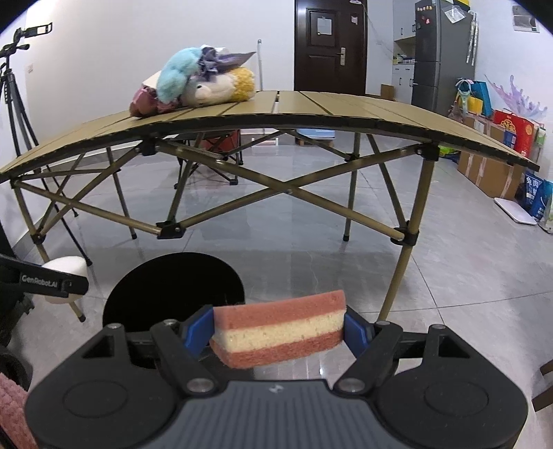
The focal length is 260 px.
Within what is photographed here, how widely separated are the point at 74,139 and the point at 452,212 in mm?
1491

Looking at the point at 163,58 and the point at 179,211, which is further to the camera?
the point at 163,58

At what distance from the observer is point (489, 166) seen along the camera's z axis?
1.302 meters

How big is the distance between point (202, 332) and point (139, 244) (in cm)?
93.9

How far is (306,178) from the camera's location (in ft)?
1.149

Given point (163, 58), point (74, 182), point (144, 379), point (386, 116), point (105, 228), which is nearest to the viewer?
point (144, 379)

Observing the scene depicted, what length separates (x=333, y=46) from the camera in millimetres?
3022

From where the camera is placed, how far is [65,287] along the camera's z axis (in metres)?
0.146

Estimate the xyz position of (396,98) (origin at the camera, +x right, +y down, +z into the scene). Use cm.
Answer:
(185.9, -237.4, 321.2)

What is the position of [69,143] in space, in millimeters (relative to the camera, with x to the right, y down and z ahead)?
(-299, -153, 252)

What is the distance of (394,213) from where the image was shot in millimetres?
1075

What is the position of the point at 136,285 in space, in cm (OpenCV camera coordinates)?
(-24.0, 6.0, 38.5)

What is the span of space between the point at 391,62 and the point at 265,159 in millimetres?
3470

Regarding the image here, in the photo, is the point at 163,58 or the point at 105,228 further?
the point at 163,58

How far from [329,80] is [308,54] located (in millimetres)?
558

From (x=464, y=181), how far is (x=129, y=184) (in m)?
2.341

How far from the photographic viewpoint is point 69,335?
1.791 feet

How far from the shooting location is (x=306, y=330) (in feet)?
0.391

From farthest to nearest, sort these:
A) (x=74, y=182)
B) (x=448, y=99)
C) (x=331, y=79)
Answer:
(x=331, y=79) → (x=448, y=99) → (x=74, y=182)

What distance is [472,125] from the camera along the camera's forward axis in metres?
1.380

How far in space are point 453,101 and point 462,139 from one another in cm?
272.8

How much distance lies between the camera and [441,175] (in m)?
1.556

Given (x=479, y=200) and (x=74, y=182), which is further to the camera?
(x=74, y=182)
